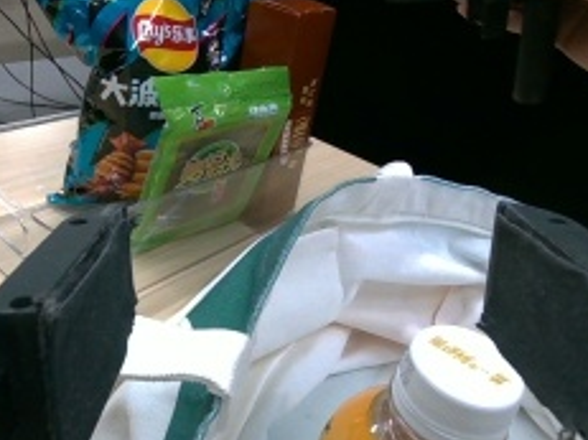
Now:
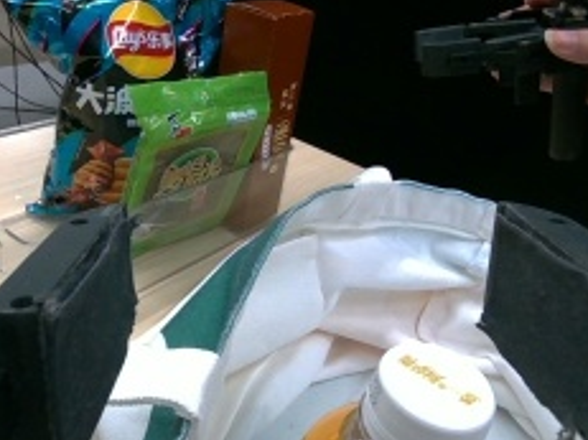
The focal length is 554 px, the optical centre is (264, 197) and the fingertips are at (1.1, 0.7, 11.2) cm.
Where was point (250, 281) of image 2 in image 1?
[278, 267]
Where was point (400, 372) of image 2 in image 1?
[431, 352]
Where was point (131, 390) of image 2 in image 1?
[159, 368]
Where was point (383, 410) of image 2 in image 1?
[414, 388]
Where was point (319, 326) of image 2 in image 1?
[336, 319]
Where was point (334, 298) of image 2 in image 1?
[353, 291]
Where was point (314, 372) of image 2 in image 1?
[331, 364]
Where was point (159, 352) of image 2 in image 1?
[186, 332]
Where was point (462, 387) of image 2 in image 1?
[491, 368]
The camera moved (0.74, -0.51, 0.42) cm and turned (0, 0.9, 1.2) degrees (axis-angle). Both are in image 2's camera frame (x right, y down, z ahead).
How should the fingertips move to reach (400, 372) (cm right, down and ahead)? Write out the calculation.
Same point in image 1: (431, 352)
Lens distortion: small
Corrected for the turn = (431, 352) rotated by (0, -0.9, -1.2) degrees = (425, 348)
Disparity in x = 425 − 400 = 25 px
Pixels from centre = 425 − 264 = 161 px
Depth = (focal length × move right − pixels from centre × move ahead) ÷ disparity = (554 × 0.74 − 161 × 0.42) ÷ 25 = (409.96 − 67.62) ÷ 25 = 342.34 ÷ 25 = 13.7 cm
Right of the camera = (x − centre x) × depth ÷ focal length = (400 − 264) × 13.7 ÷ 554 = 3.4 cm
Down from the camera = (y − centre y) × depth ÷ focal length = (372 − 197) × 13.7 ÷ 554 = 4.3 cm
Offset = (right, down, depth) − fingertips = (3.4, 4.3, 13.7) − (1.1, 0.7, 11.2) = (2.3, 3.6, 2.5) cm
Is that point where the fingertips would close? no
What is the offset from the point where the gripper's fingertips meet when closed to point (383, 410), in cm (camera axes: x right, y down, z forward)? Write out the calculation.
Same point in image 1: (414, 388)
Lens distortion: small
Corrected for the turn = (414, 388) rotated by (0, -0.9, -1.2) degrees = (409, 384)
Disparity in x = 409 − 383 = 26 px
Pixels from centre = 409 − 264 = 145 px
Depth = (focal length × move right − pixels from centre × move ahead) ÷ disparity = (554 × 0.74 − 145 × 0.42) ÷ 26 = (409.96 − 60.9) ÷ 26 = 349.06 ÷ 26 = 13.4 cm
Right of the camera = (x − centre x) × depth ÷ focal length = (383 − 264) × 13.4 ÷ 554 = 2.9 cm
Down from the camera = (y − centre y) × depth ÷ focal length = (410 − 197) × 13.4 ÷ 554 = 5.2 cm
Offset = (right, down, depth) − fingertips = (2.9, 5.2, 13.4) − (1.1, 0.7, 11.2) = (1.8, 4.5, 2.2) cm
Is that point where the fingertips would close? no
